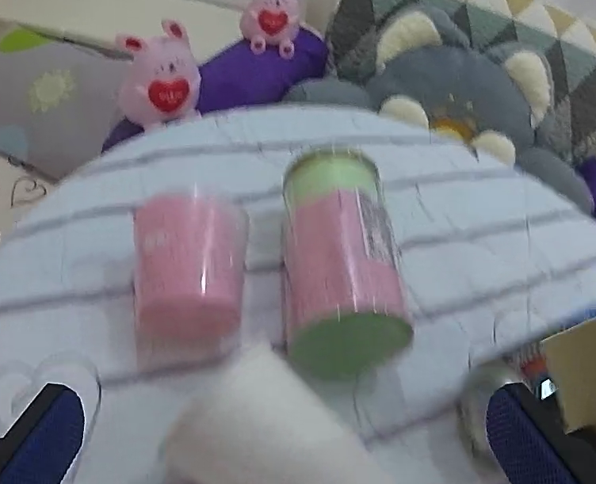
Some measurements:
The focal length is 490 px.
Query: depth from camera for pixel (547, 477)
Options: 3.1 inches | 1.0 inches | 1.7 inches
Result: 3.1 inches
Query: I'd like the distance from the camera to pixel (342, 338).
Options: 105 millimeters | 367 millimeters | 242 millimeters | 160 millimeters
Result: 242 millimeters
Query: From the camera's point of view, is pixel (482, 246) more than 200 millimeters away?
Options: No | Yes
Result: Yes
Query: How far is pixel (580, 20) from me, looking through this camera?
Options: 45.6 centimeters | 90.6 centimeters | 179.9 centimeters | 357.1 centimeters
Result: 90.6 centimeters
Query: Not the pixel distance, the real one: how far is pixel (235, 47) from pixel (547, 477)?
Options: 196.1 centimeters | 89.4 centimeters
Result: 89.4 centimeters
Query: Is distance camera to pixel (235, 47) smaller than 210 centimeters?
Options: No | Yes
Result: Yes
